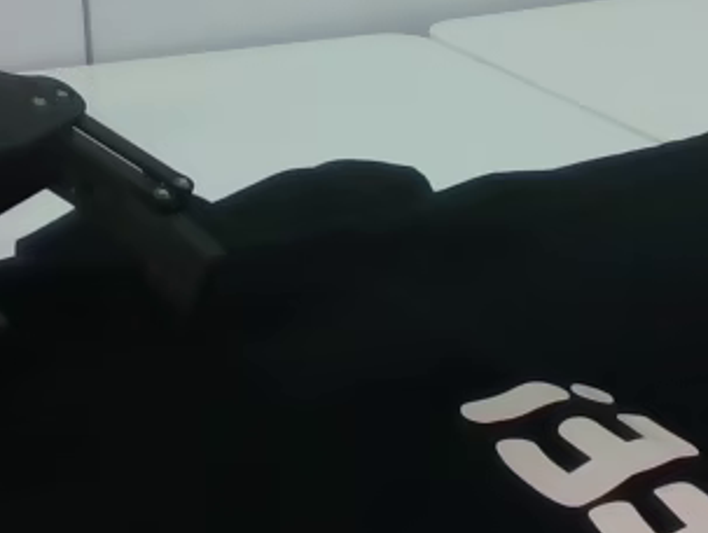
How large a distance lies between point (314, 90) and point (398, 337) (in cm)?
31.0

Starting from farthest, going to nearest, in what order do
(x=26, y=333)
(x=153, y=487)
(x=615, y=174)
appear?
(x=615, y=174) > (x=26, y=333) > (x=153, y=487)

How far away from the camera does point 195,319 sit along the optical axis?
481 mm

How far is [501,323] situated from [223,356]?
0.322 feet

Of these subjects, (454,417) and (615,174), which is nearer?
(454,417)

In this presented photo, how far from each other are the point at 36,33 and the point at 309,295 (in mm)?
367

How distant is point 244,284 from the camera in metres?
0.507

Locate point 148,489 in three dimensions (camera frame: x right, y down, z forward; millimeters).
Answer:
(-57, 62, 397)

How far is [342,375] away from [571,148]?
0.264 m

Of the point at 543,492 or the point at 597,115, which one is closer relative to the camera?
the point at 543,492

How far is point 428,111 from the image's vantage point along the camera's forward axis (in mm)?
727

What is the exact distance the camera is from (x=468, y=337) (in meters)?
0.480

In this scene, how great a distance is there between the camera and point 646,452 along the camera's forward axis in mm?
417

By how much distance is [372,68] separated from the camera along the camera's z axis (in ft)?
2.628

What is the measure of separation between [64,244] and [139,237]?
0.469ft

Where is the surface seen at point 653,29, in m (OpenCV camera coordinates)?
(0.188, -0.149, 0.885)

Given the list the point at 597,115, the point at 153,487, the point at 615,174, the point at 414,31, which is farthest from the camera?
the point at 414,31

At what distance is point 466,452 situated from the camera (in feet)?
1.369

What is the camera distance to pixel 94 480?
0.400 meters

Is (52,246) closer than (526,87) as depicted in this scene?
Yes

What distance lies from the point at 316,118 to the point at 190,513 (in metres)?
0.362

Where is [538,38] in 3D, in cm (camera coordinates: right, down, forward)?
(11.3, -13.9, 86.0)

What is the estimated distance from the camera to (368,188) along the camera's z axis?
1.966ft
